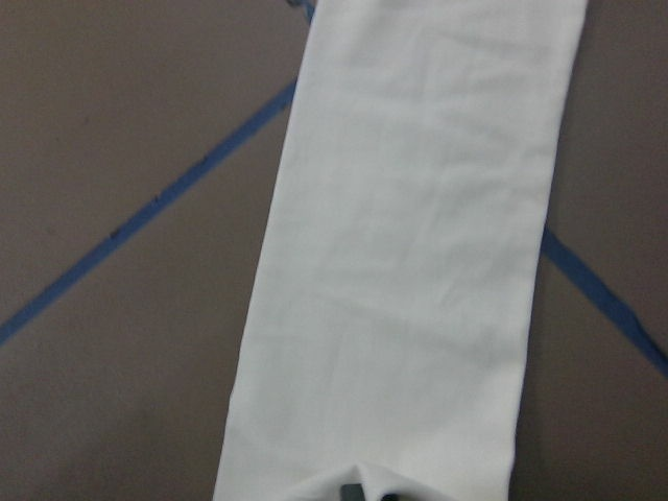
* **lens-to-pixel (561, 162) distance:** 9.5 inches
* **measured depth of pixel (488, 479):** 8.0 inches
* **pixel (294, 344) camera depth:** 9.4 inches
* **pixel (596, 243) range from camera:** 8.9 inches
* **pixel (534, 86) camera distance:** 10.0 inches
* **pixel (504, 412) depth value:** 8.3 inches
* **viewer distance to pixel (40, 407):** 10.2 inches
